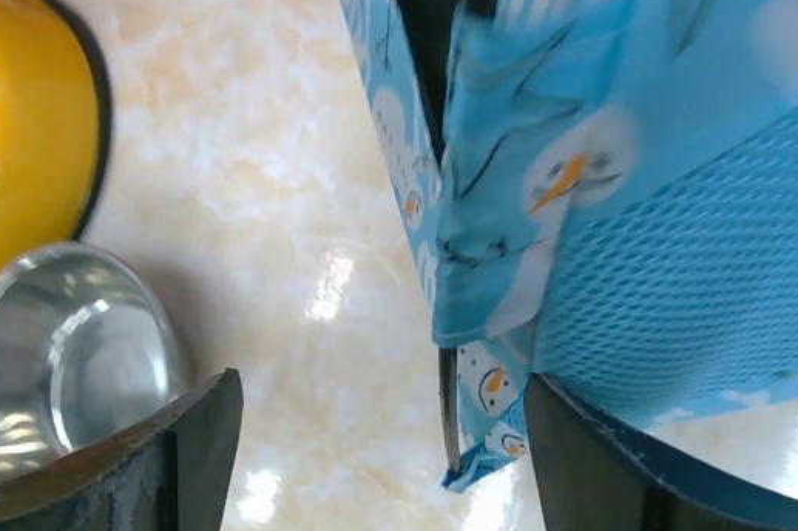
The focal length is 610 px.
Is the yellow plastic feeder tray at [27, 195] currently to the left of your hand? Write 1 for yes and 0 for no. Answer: 1
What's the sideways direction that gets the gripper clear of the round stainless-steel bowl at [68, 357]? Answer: right
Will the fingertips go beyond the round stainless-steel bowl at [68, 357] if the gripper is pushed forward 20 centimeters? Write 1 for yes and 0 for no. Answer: 1
